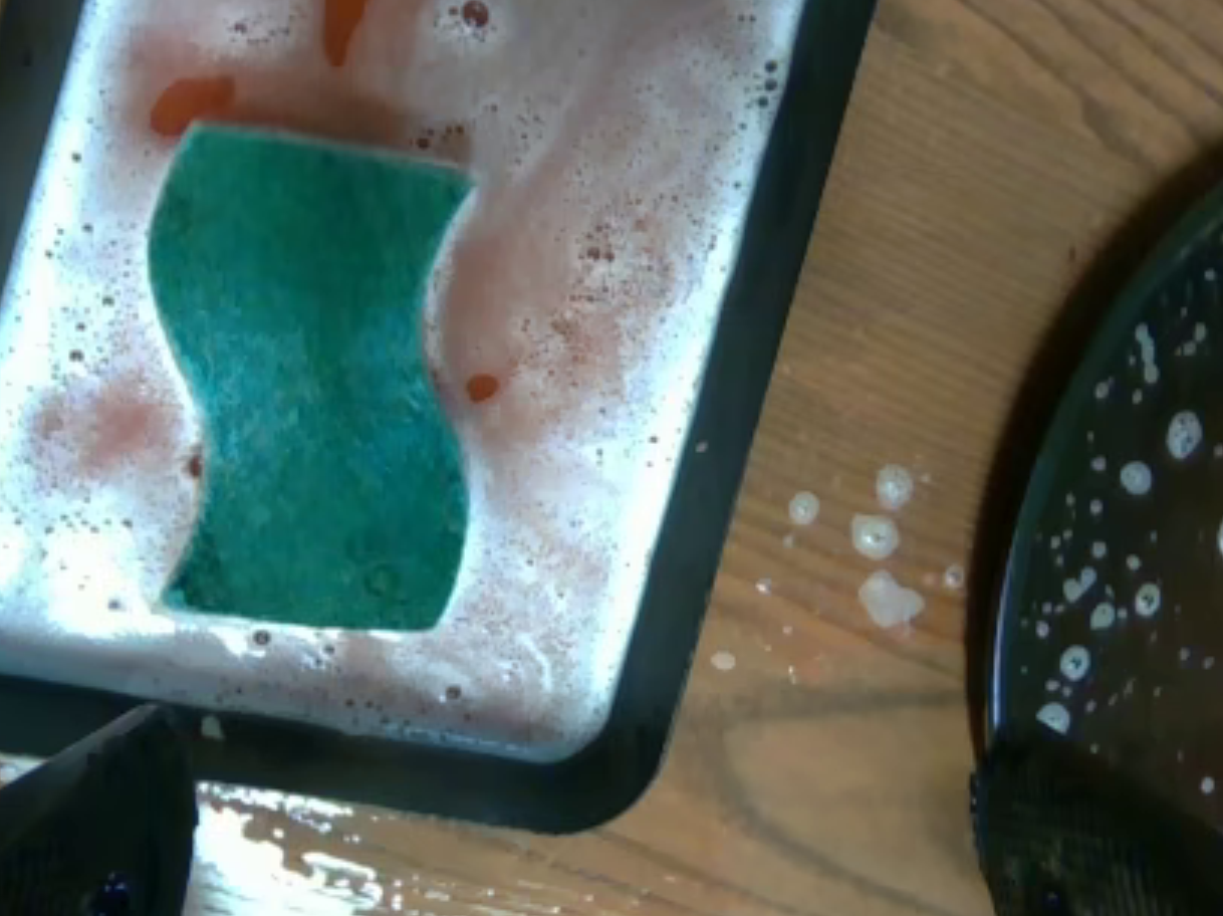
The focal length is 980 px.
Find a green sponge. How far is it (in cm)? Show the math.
Location: (314, 372)
Endpoints: (306, 624), (310, 139)
Span in pixels = sqrt((310 - 306)**2 + (624 - 139)**2) = 485 px
Real span ~ 11.2 cm
Depth = focal length * real span / span in pixels = 980 * 11.2 / 485 = 22.6 cm
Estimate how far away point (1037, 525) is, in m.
0.309
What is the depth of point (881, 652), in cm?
30.9
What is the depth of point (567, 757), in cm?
27.0
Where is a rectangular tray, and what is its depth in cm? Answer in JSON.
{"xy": [733, 444], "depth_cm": 26.4}
